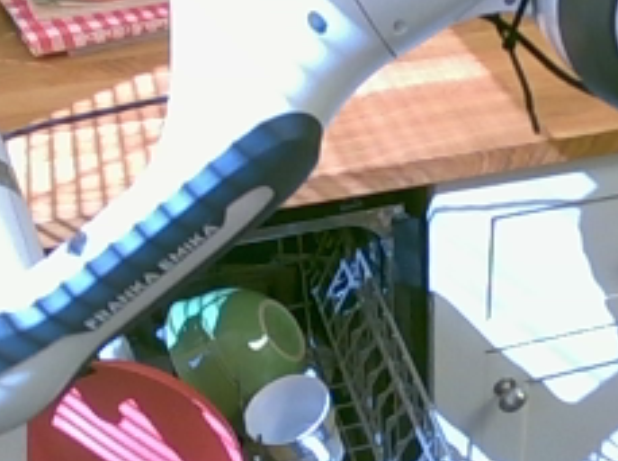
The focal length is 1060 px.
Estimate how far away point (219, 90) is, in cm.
47.1
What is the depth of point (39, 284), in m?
0.497
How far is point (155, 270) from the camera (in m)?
0.501
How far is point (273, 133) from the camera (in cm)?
48.1
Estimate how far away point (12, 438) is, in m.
0.717
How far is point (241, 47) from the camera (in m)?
0.467
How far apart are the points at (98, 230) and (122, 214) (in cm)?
1.4
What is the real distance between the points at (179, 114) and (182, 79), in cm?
1.6
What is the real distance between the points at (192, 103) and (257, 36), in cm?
4.2
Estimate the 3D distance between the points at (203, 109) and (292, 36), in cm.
5.1
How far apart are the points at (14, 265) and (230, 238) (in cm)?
11.5
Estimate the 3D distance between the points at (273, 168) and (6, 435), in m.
0.341
